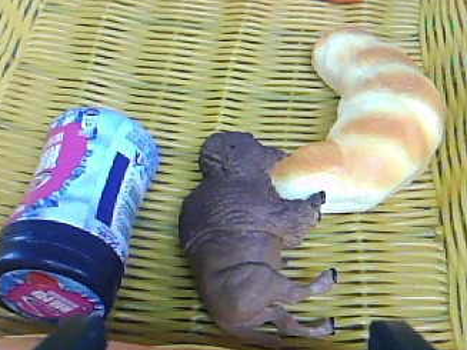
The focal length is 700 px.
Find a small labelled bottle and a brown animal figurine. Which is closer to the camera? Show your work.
Small labelled bottle: pixel (56, 265), depth: about 24.2 cm
Brown animal figurine: pixel (236, 227), depth: about 28.1 cm
Compare the depths: 24.2 < 28.1
Closer to the camera: small labelled bottle
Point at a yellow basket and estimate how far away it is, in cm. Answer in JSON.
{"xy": [27, 6], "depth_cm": 37.6}
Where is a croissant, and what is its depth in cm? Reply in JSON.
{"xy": [382, 142], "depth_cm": 30.3}
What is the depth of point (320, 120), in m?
0.352
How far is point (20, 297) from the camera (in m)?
0.261
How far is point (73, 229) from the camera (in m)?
0.250
